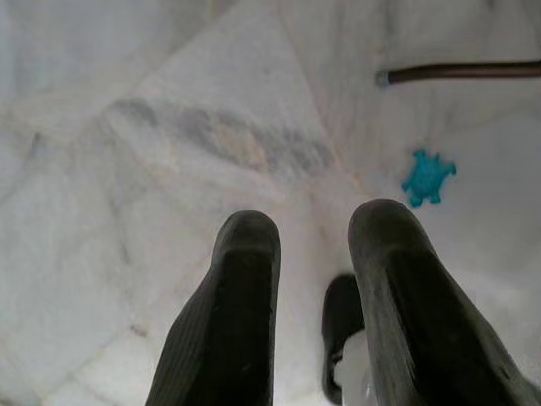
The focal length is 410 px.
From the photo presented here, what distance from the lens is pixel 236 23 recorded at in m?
0.699

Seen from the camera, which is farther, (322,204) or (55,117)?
(55,117)

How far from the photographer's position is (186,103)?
27.39 inches

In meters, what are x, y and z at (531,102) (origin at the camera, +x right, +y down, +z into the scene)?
(0.418, -0.161, 0.632)

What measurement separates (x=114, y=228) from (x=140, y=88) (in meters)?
0.245

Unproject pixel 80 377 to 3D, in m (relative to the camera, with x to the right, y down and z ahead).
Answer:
(-0.316, 0.290, 0.678)

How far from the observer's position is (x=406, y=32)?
664mm

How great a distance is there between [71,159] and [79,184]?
0.153ft

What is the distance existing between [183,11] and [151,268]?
44.5 centimetres

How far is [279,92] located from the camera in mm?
678

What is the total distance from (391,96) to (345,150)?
116 mm

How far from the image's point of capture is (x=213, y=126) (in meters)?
0.685

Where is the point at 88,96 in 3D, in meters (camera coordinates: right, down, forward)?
(-0.318, -0.186, 0.722)

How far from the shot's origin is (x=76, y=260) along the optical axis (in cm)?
69.7

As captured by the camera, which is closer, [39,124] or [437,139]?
[437,139]

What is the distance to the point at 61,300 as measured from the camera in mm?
695

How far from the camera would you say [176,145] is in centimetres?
69.1

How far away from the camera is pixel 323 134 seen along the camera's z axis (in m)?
0.662

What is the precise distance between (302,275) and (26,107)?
0.569 m

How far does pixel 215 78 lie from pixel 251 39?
0.090 meters
